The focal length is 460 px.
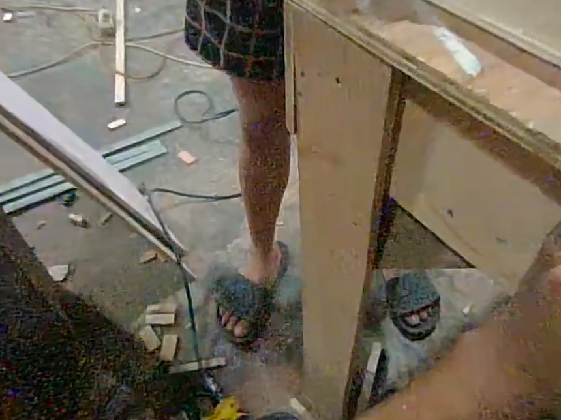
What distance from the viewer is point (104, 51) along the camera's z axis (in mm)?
1753

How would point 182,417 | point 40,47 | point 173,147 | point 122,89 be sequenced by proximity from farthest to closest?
point 40,47 → point 122,89 → point 173,147 → point 182,417

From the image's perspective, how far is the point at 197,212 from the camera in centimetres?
125.7

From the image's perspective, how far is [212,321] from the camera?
1.019 meters

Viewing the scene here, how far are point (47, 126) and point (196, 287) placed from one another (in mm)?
542

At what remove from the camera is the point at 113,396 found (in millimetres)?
934

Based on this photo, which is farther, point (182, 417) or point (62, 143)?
point (62, 143)

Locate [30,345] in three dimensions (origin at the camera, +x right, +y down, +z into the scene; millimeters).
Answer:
(-505, 275, 930)

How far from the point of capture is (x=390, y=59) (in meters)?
0.265

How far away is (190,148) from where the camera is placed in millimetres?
1449

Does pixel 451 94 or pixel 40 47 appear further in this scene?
pixel 40 47

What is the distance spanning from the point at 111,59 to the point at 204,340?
1206 mm

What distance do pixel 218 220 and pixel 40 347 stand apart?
20.00 inches

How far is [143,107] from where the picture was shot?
1.592m

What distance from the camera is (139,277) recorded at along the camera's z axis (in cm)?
112.9

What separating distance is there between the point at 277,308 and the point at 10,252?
55.3cm

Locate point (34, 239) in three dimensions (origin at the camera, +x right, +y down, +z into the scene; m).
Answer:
(-0.652, 0.077, 1.222)

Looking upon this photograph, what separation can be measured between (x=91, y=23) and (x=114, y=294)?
1.419 metres

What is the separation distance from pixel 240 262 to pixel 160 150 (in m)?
0.520

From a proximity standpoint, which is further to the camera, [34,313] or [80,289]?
[80,289]

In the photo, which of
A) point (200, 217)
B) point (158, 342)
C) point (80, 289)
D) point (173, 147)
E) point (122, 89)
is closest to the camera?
point (158, 342)

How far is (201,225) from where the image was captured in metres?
1.223

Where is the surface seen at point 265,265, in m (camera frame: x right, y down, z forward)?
(-0.033, 0.125, 1.048)
